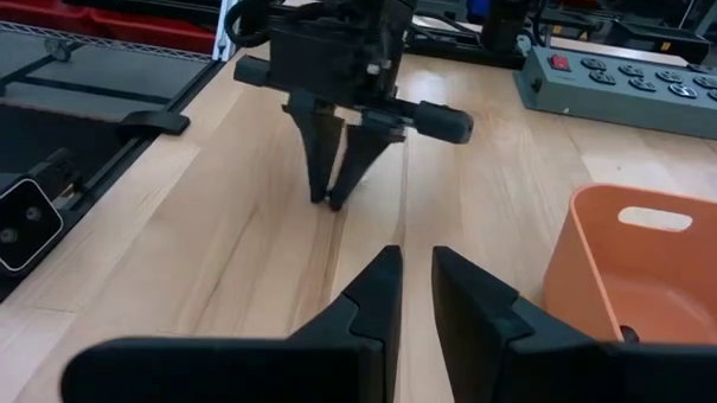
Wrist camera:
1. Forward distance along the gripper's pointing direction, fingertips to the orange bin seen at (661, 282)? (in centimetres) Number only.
13.1
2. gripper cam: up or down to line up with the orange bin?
down
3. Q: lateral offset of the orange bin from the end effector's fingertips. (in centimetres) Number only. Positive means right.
18.5
